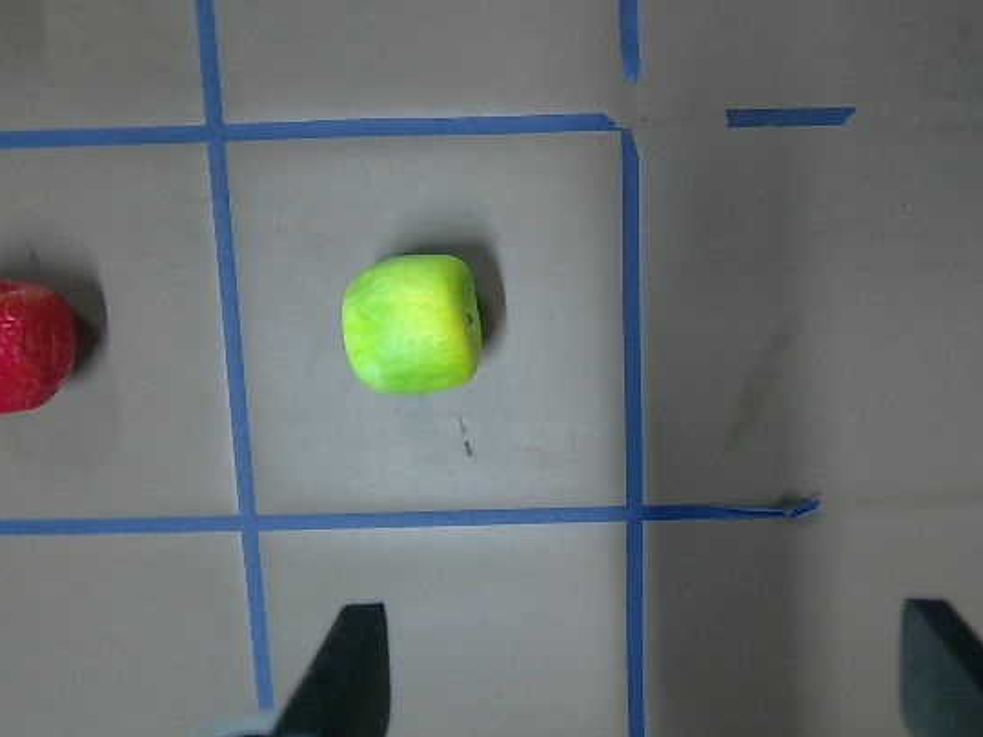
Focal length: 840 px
Hit the red apple @ (35, 319) from its right side, as seen in the image: would it move toward the picture's middle?
A. no B. yes
Answer: A. no
If I drag the red apple @ (35, 319) straight toward the green apple @ (410, 306), which way does it move in the image, left or right?
A. right B. left
Answer: A. right
